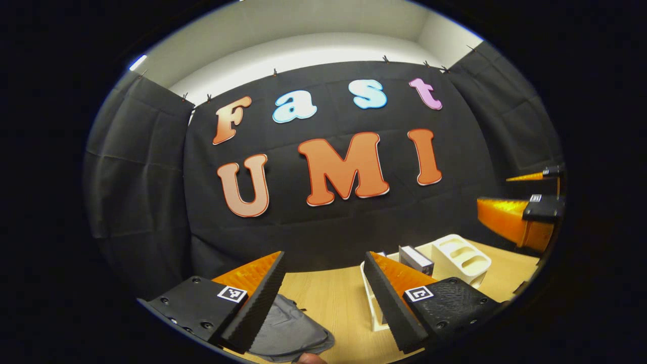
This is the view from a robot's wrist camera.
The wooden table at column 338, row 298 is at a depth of 476 mm.
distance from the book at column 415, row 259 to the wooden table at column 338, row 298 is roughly 374 mm
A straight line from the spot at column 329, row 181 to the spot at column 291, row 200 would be 203 mm long.
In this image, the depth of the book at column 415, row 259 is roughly 307 mm.
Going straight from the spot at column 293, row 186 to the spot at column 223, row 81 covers 1150 mm.
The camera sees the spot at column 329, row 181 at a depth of 727 mm.
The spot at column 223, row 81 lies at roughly 833 mm from the camera.
